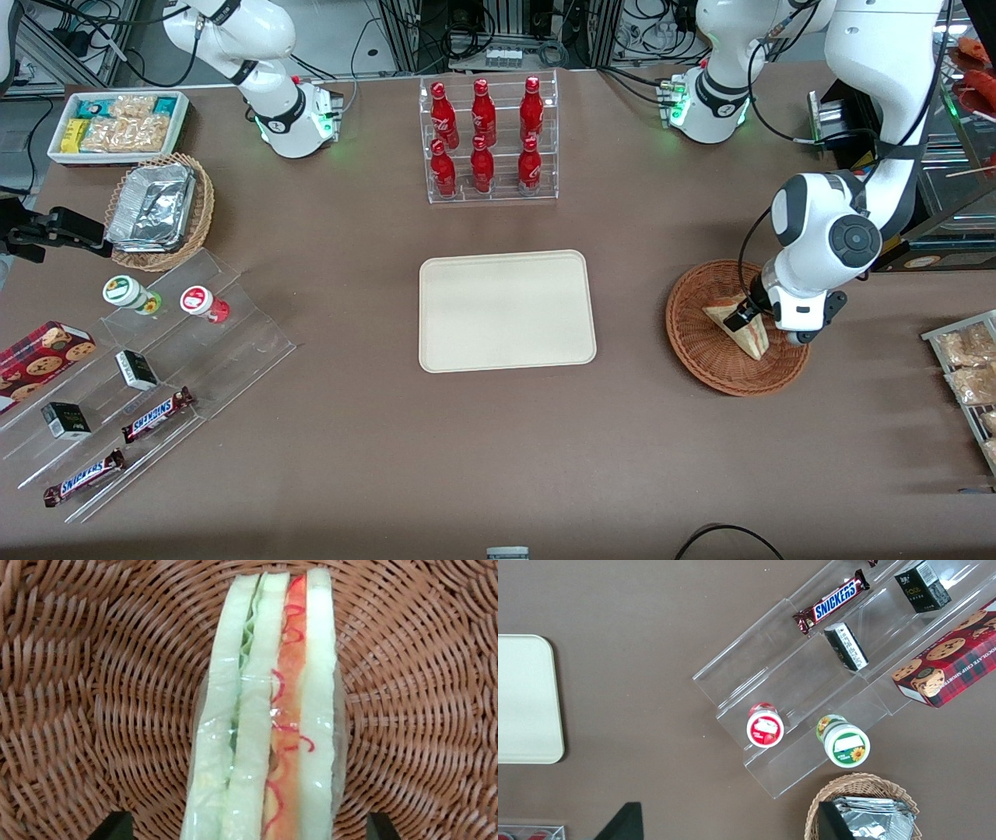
| gripper-frame in-plane TCP move to the sandwich near (265, 780) | 6 mm to the right and 26 mm up |
